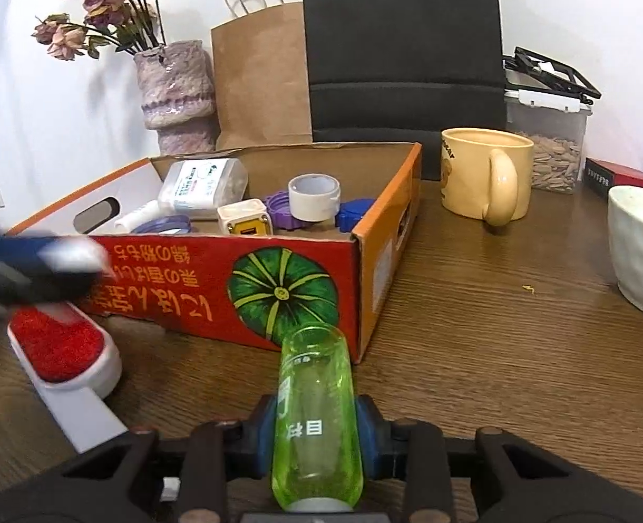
> The point at <231, 135> is further than the point at <367, 176> by how much, in m?
0.269 m
> The point at <294, 181> is further than the point at <108, 426> by how much, in m?
0.203 m
> The point at <232, 373> is further than the point at <505, 423> by how much, in m?
0.047 m
> How far is the point at <190, 28> from me, looking through this camera, in m?
0.636 m
